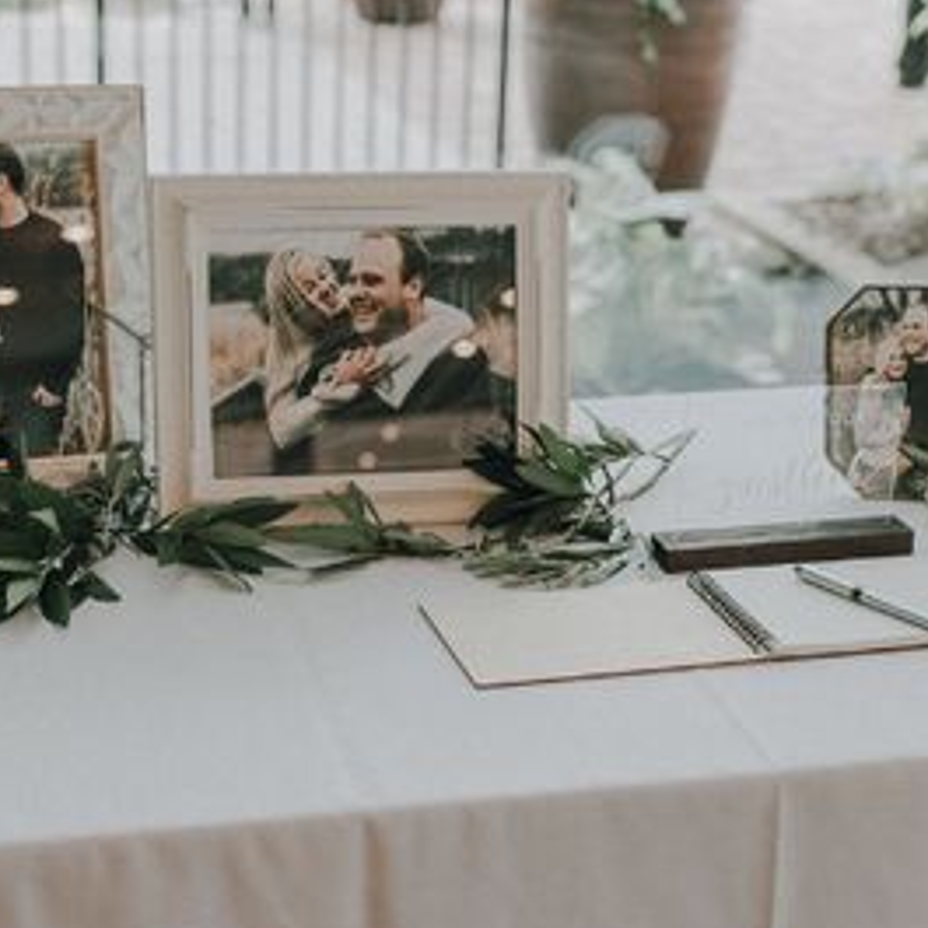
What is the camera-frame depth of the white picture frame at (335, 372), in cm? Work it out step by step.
Opposite edges: (153, 351), (569, 351)
Physical size parallel to the image plane ≈ 30.7 cm
Size in pixels = 569 - 153 = 416 px
Focal length ≈ 2330 px
Depth = focal length * physical size / size in pixels = 2330 * 30.7 / 416 = 171.9 cm
